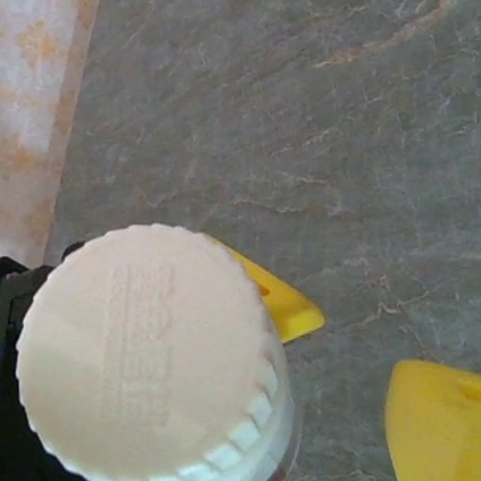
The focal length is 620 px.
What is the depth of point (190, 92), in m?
0.538
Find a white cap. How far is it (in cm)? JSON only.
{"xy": [152, 367], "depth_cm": 9.2}
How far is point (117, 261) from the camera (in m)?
0.103
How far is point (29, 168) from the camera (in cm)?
77.7
